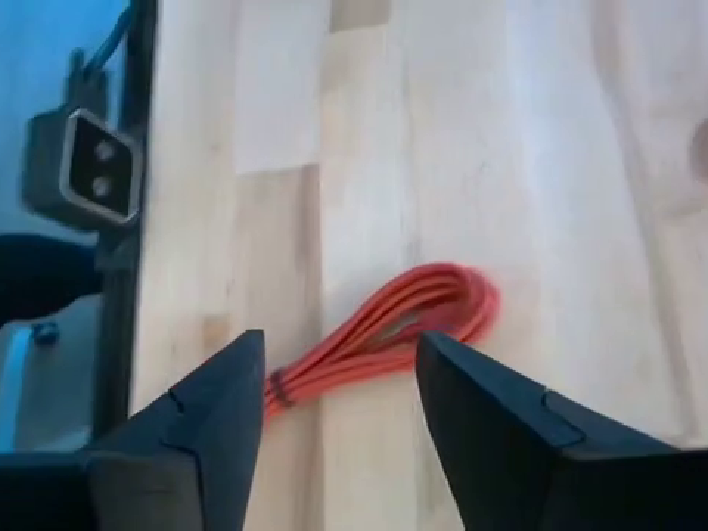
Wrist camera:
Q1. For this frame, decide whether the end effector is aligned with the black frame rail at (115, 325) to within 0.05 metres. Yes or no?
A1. No.

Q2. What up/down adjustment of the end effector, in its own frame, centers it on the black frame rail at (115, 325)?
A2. Down by 5.8 centimetres.

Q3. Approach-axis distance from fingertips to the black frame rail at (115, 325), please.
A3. About 12.0 centimetres.

